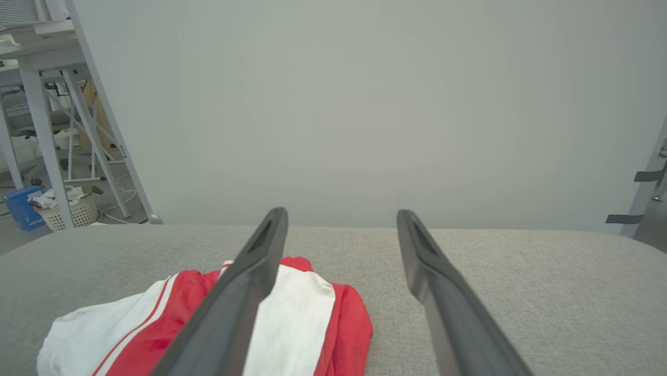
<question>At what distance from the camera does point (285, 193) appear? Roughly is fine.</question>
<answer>69 cm</answer>
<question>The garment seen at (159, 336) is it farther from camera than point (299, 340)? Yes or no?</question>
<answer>yes</answer>
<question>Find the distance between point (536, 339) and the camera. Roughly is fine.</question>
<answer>24 cm</answer>
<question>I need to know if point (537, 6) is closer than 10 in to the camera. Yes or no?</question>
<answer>no</answer>
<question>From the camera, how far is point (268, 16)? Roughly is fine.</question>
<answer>53 cm</answer>
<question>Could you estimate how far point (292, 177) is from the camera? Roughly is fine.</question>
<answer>66 cm</answer>
